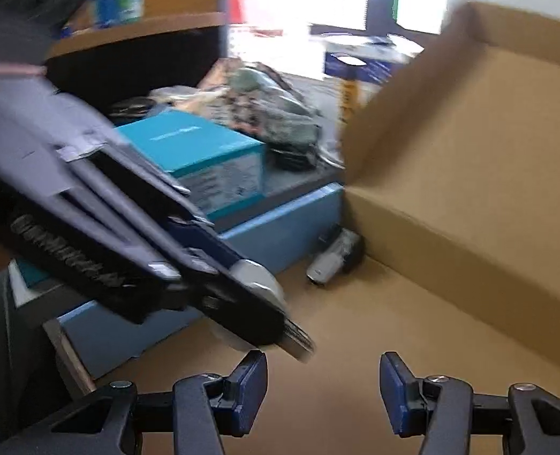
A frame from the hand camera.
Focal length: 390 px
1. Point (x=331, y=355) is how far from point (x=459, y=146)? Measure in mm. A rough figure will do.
Approximately 201 millimetres
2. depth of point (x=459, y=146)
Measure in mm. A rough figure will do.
Approximately 306 millimetres
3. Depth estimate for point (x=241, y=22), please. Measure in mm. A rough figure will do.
Approximately 722 millimetres
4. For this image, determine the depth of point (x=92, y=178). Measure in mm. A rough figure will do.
Approximately 124 millimetres
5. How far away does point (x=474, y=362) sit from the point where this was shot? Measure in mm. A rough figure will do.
Approximately 232 millimetres
